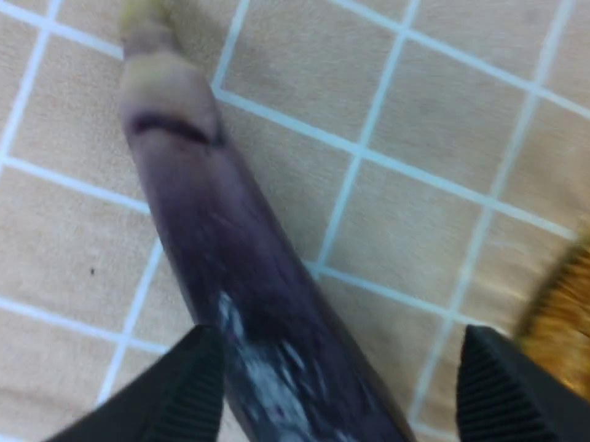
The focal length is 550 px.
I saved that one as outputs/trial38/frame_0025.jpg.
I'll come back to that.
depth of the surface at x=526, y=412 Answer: around 8.2 centimetres
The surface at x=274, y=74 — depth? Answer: around 18.2 centimetres
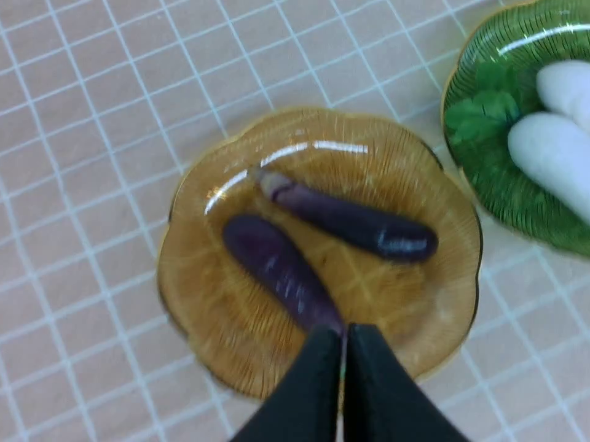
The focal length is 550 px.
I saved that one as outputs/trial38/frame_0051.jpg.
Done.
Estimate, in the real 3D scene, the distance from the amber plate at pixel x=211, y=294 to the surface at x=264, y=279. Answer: around 5.1 centimetres
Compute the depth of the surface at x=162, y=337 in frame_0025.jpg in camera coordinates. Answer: around 18.4 centimetres
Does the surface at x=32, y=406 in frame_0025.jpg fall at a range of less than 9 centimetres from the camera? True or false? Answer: false
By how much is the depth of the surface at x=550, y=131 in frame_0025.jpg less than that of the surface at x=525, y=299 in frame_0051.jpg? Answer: 23.8 centimetres
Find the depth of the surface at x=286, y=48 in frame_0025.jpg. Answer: around 18.2 centimetres
